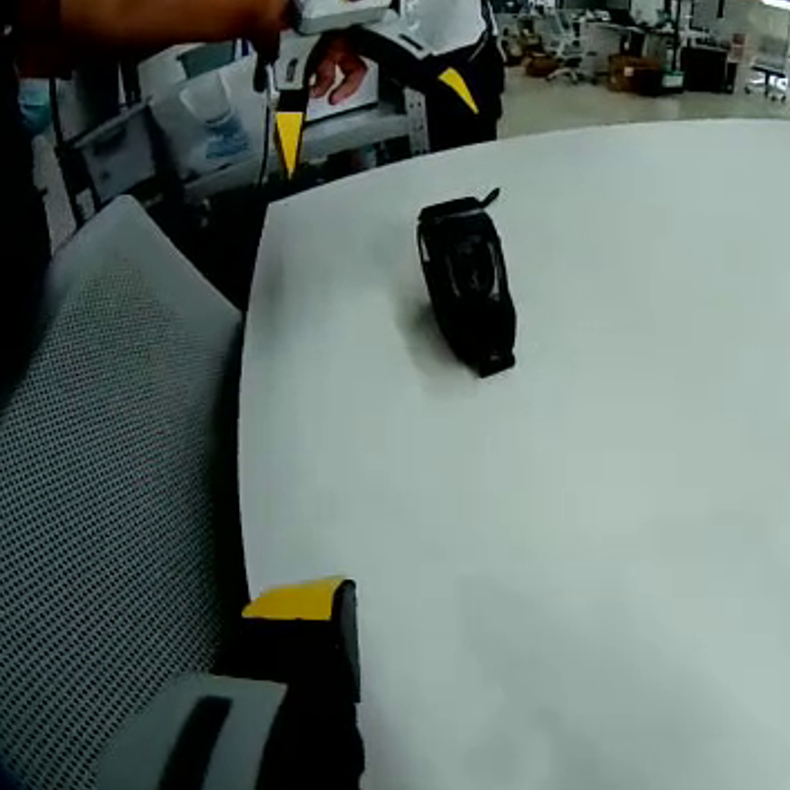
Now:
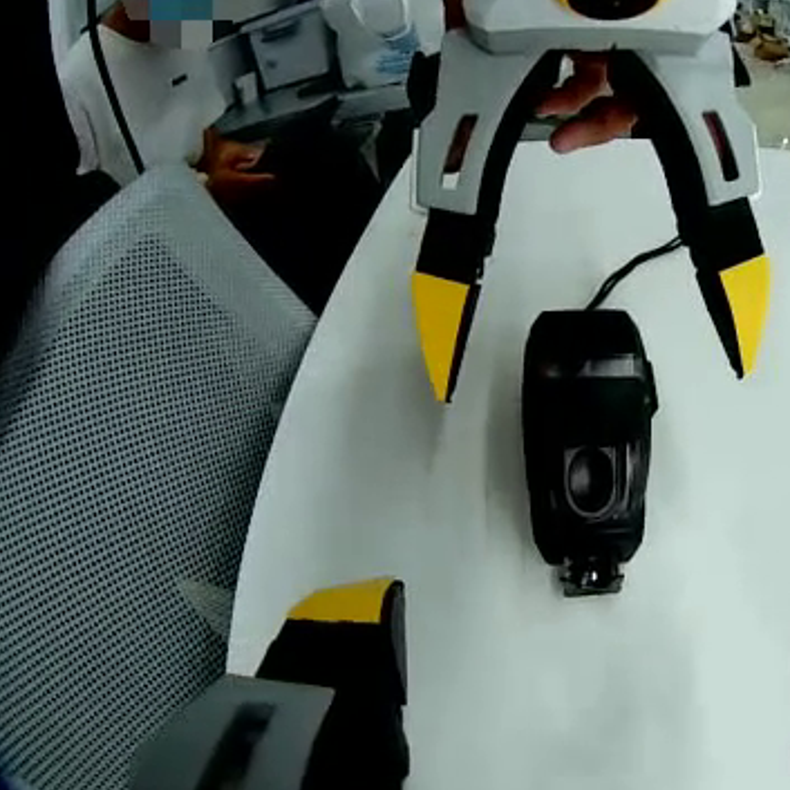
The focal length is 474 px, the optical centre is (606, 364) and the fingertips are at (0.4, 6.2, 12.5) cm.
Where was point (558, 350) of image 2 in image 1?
[438, 211]
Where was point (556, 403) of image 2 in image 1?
[447, 236]
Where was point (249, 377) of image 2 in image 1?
[202, 381]
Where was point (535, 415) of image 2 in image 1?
[436, 249]
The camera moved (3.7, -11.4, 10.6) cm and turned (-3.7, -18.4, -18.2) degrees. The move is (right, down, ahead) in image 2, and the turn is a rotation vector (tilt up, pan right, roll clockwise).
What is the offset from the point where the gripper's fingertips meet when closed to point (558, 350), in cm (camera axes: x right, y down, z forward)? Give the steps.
Same point in image 1: (438, 211)
Lens distortion: too large to triangulate
Estimated depth: about 16.2 cm
Right of the camera = (x - centre x) * depth / focal length = (558 - 606) * 16.2 / 474 = -1.6 cm
Down from the camera = (y - centre y) * depth / focal length = (350 - 364) * 16.2 / 474 = -0.5 cm
Offset = (right, down, depth) - fingertips = (-1.6, -0.5, 16.2) - (0.4, 6.2, 12.5) = (-2.0, -6.7, 3.7) cm
Between the fingers? no
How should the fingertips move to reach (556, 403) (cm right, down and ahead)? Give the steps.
Same point in image 1: (447, 236)
Lens distortion: too large to triangulate
Estimated depth: about 15.5 cm
Right of the camera = (x - centre x) * depth / focal length = (556 - 606) * 15.5 / 474 = -1.6 cm
Down from the camera = (y - centre y) * depth / focal length = (403 - 364) * 15.5 / 474 = 1.3 cm
Offset = (right, down, depth) - fingertips = (-1.6, 1.3, 15.5) - (0.4, 6.2, 12.5) = (-2.0, -4.9, 3.0) cm
Between the fingers? no
